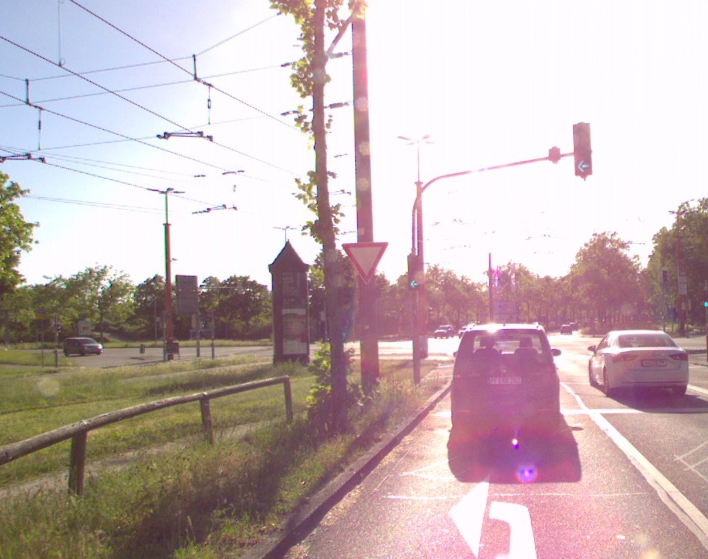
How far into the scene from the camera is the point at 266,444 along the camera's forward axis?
7775 millimetres

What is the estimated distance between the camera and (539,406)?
8.93 meters

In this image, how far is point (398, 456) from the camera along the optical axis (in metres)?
7.80

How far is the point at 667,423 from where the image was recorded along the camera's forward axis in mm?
9158

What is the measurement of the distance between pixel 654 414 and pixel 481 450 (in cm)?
421

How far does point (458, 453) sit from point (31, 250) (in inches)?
1121

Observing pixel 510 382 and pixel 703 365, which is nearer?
pixel 510 382

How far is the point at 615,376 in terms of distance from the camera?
12703mm

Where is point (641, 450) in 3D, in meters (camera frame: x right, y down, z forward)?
(3.47, 2.04, 7.19)

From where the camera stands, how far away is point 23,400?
1618 centimetres

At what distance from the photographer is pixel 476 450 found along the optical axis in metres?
7.82

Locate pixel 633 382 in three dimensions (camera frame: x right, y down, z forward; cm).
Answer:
(575, 208, 1232)

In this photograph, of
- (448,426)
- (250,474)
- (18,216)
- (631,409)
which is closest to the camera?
(250,474)

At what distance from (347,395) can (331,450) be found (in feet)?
7.79

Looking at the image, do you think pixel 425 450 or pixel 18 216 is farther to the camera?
pixel 18 216

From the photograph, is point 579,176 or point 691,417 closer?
point 691,417

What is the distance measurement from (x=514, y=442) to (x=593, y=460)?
1590 millimetres

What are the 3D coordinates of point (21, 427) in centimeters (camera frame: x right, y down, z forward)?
(-511, 239, 1166)

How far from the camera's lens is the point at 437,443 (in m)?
8.59

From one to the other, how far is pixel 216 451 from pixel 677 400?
30.7ft

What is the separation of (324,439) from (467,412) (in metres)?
2.22

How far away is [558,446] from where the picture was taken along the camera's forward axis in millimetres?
7851

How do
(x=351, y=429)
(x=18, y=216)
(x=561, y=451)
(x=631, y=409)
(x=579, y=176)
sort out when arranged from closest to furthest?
1. (x=561, y=451)
2. (x=351, y=429)
3. (x=631, y=409)
4. (x=579, y=176)
5. (x=18, y=216)
